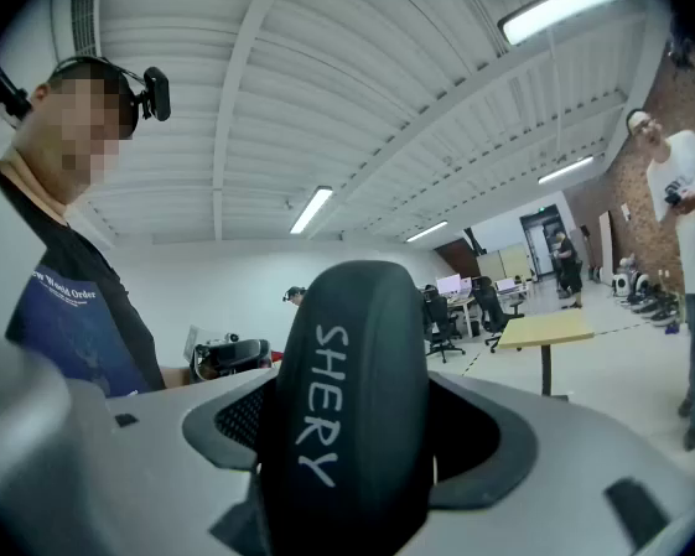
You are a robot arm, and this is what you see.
depth order the spot at pixel (447, 316) vs the spot at pixel (458, 129) - farther: the spot at pixel (447, 316)
the spot at pixel (476, 339) depth value: 2.94 m
the spot at pixel (390, 255) distance to camera: 5.14 m
distance the spot at pixel (390, 255) to the spot at pixel (447, 316): 2.81 m
the spot at pixel (514, 261) or the spot at pixel (487, 356) in front: the spot at pixel (487, 356)
